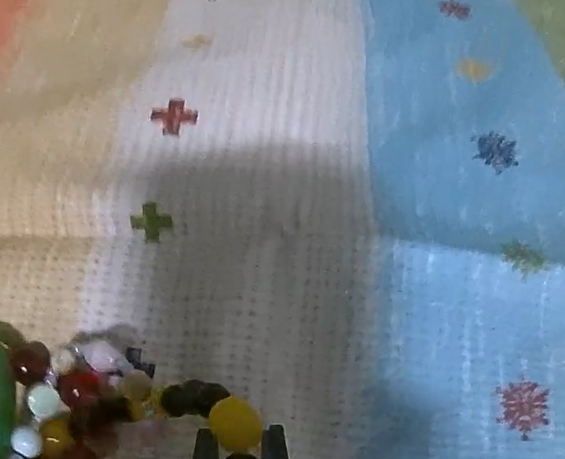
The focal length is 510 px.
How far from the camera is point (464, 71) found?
24.7 cm

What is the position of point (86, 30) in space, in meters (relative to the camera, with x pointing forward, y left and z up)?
(0.256, 0.105, 0.115)

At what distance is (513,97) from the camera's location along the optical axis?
240 millimetres

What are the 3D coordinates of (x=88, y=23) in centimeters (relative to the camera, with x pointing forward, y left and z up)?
(25.9, 10.5, 12.1)

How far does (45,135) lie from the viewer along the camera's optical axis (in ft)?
0.70

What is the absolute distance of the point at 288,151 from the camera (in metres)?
0.21

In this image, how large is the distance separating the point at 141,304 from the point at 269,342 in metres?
0.05

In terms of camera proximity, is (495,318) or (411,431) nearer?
(411,431)

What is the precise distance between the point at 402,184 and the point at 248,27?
0.12 metres

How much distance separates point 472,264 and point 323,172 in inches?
2.67

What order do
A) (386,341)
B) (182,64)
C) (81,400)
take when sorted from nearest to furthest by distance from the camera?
(81,400)
(386,341)
(182,64)

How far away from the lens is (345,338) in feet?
0.54

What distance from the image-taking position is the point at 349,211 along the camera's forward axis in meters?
0.19

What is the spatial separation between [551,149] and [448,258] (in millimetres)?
98

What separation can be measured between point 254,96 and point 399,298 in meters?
0.11

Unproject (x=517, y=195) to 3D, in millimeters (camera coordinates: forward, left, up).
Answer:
(204, -100, 18)

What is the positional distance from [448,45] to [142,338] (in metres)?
0.22

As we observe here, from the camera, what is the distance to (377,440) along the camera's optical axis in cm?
15.0

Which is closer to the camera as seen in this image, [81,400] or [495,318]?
[81,400]

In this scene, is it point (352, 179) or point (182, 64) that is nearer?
point (352, 179)

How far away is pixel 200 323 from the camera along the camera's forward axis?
16.9cm

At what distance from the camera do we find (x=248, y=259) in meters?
0.18

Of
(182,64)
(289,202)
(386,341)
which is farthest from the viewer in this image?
(182,64)
